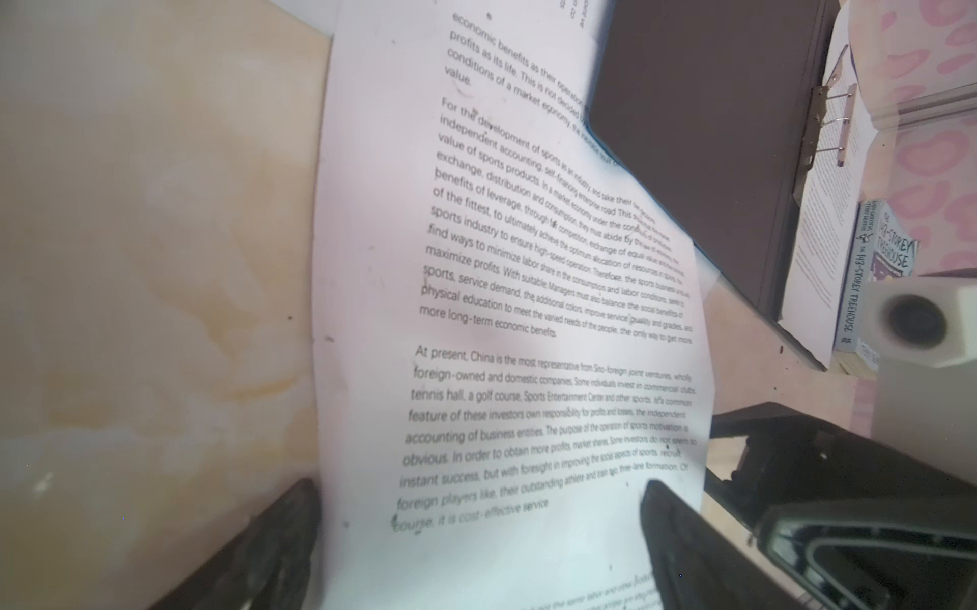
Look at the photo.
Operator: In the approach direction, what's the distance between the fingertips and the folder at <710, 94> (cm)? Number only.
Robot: 16.8
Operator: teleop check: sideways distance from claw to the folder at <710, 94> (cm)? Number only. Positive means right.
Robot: 14.1
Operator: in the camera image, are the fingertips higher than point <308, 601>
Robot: Yes
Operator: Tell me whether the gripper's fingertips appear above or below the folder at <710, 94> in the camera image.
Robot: Below
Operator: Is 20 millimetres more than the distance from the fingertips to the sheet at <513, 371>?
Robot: No
